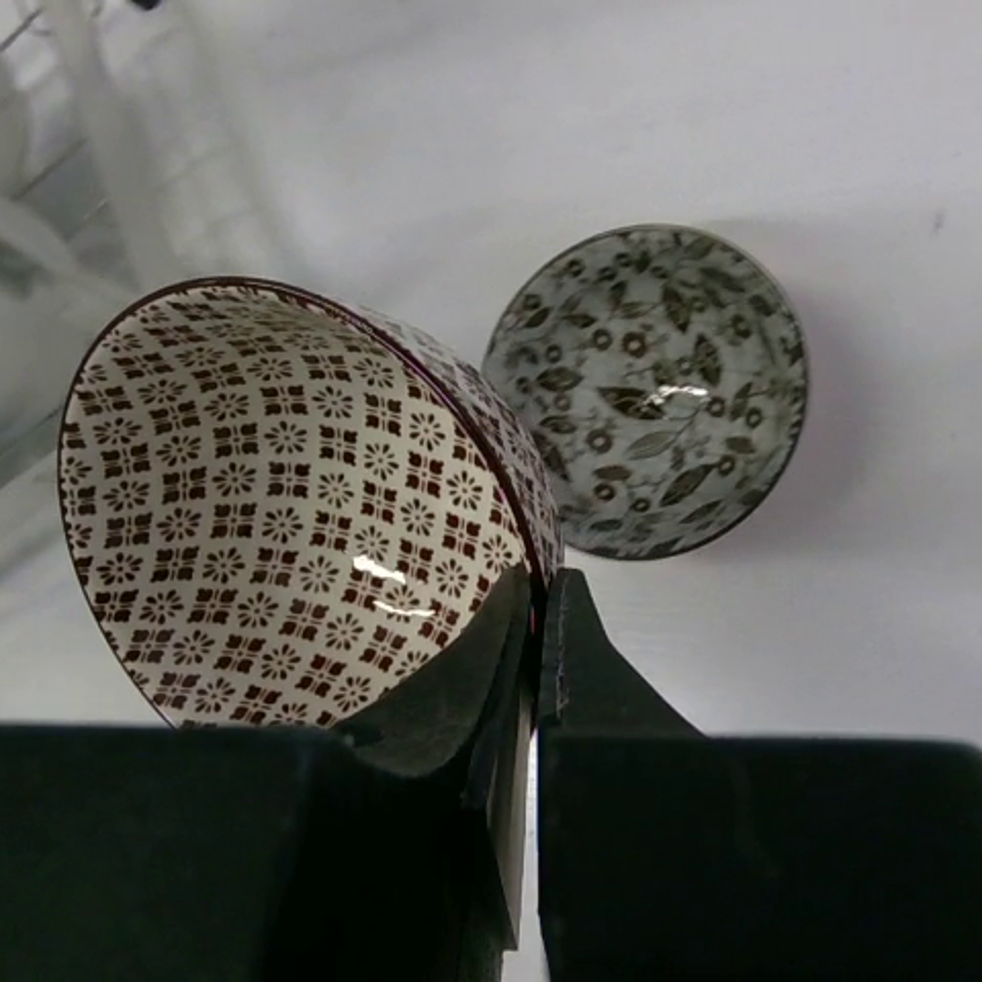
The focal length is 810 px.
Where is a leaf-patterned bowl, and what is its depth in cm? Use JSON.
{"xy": [649, 352], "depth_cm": 32.2}
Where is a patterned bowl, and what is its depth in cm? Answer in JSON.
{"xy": [299, 489], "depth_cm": 19.4}
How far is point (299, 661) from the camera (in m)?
0.192
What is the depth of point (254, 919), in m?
0.030
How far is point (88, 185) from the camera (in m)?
0.400
